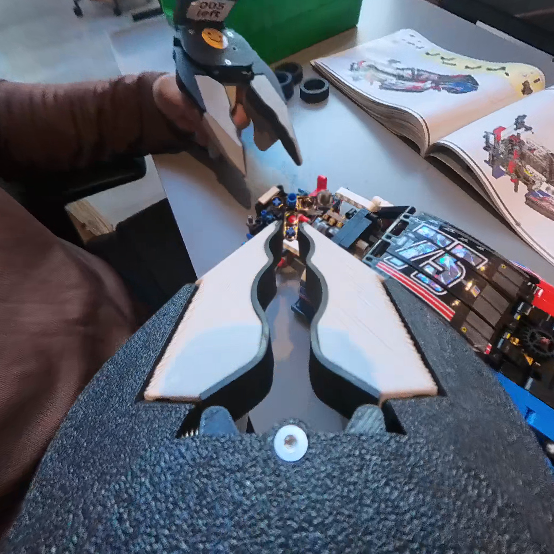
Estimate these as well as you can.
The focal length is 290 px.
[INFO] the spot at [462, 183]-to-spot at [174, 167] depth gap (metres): 0.07
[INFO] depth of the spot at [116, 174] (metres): 0.41
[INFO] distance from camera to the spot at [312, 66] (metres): 0.44
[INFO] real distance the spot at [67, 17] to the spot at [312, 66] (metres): 3.38
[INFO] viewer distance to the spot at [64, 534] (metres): 0.05
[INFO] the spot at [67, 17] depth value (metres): 2.50
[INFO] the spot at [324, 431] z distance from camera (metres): 0.22
